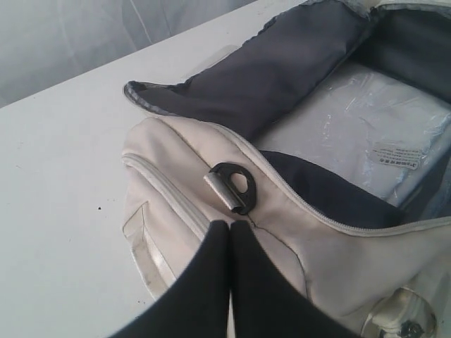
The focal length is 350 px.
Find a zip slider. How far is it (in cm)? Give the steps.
Position in the image: (240, 203)
Edges: (217, 164), (253, 207)
Apparent size = √((253 - 217)² + (207 - 164)²) = 56 px
Real size ≈ 4.5 cm
Distance from the camera = focal length · real size / apparent size = 350 · 4.5 / 56 = 28.1 cm
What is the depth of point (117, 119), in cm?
59.3
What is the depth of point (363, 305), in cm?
22.4
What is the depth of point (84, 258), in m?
0.459
